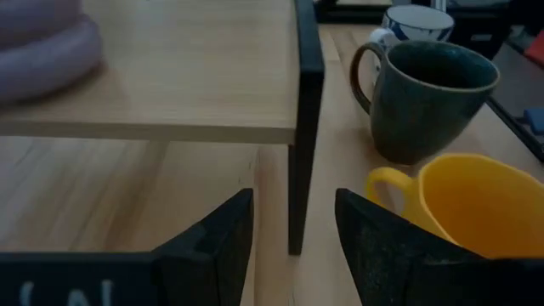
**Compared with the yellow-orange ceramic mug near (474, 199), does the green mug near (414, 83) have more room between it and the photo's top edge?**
no

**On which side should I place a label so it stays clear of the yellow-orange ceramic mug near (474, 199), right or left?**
left

